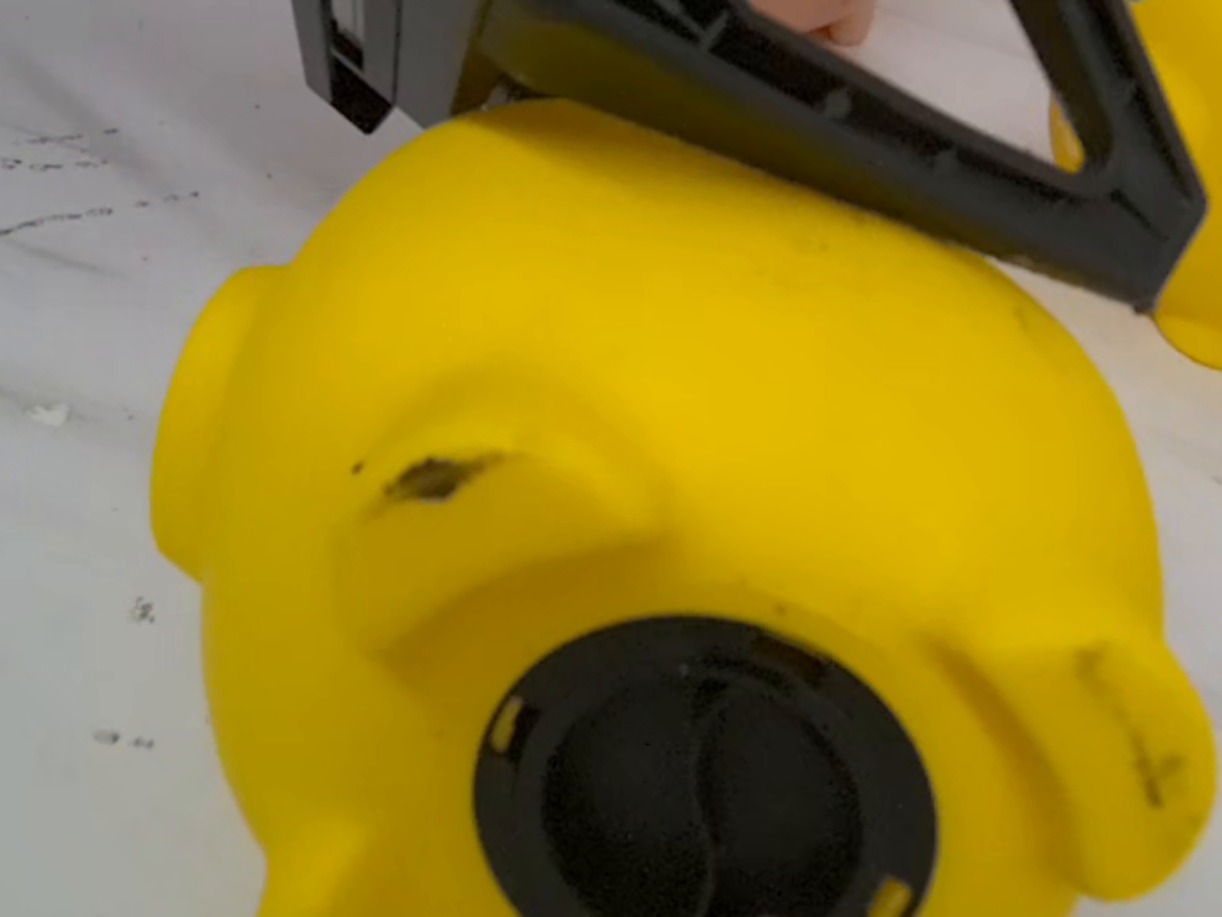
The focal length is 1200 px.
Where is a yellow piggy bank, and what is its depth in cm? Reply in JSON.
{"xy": [669, 649], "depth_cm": 10.2}
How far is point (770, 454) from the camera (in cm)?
10.1
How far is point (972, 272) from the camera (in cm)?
12.1
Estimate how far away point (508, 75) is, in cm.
12.9
